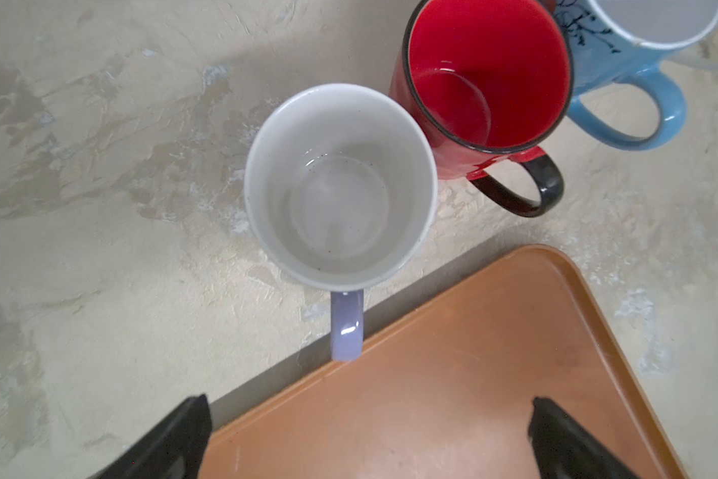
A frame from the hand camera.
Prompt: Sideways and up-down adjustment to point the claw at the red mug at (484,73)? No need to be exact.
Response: To center the red mug at (484,73) on the tool axis, the gripper moves 8 cm right and 5 cm up.

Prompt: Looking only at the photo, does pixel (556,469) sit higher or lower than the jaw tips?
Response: In the photo, pixel (556,469) appears lower than the jaw tips.

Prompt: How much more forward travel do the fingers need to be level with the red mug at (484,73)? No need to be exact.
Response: Projected onto the approach axis, the distance from the fingertips to the red mug at (484,73) comes to 18 cm.

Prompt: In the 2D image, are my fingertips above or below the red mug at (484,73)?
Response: In the 2D image, the fingertips are below the red mug at (484,73).

